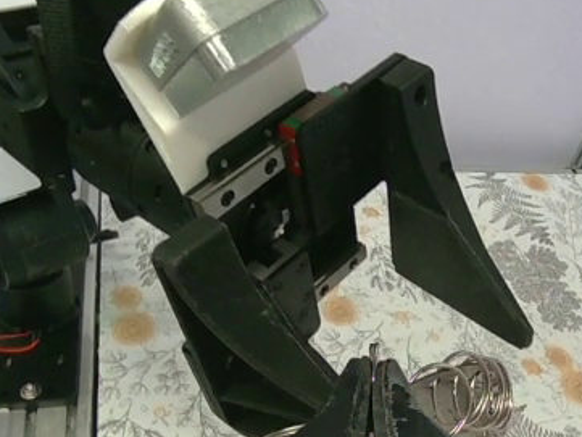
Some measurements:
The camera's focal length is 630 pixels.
Prompt: Estimate the distance between the camera and the spot at (107, 410). (Unit: millimetres)
Response: 538mm

Prompt: The spot at (107, 410) is how far from the spot at (144, 50), in millimetres?
Response: 426mm

Prompt: Pick the farther one: the spot at (144, 50) or the spot at (400, 262).
Response: The spot at (400, 262)

